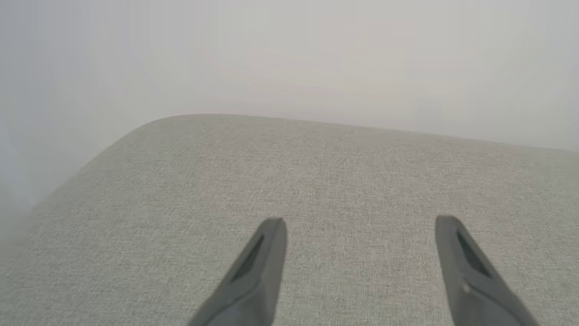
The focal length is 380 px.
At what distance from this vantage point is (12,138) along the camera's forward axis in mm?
764

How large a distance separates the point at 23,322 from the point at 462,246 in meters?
0.27

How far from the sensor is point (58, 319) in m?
0.25

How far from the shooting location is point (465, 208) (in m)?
0.30

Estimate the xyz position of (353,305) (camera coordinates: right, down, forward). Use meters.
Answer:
(0.040, 0.092, 0.237)

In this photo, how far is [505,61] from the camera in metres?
0.55

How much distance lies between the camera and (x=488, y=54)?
21.81 inches

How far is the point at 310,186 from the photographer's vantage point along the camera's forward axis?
0.35 metres

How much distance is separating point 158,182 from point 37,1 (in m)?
0.43

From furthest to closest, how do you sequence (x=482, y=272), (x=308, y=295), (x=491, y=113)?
(x=491, y=113), (x=308, y=295), (x=482, y=272)

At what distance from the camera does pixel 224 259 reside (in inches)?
10.94

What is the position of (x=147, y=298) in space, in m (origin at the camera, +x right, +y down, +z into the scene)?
(-0.088, 0.085, 0.255)

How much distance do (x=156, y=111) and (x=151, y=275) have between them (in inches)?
18.47

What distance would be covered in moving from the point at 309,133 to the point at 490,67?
0.34m

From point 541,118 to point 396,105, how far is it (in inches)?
10.33

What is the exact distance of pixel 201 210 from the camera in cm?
33.0

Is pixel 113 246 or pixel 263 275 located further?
pixel 113 246

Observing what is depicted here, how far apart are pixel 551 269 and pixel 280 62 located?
488mm

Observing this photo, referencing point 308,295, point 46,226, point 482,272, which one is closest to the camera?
point 482,272

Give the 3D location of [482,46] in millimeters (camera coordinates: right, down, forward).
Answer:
(302, -186, 550)

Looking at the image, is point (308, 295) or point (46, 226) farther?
point (46, 226)

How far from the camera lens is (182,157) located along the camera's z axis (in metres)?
0.42

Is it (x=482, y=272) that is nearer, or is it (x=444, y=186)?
(x=482, y=272)
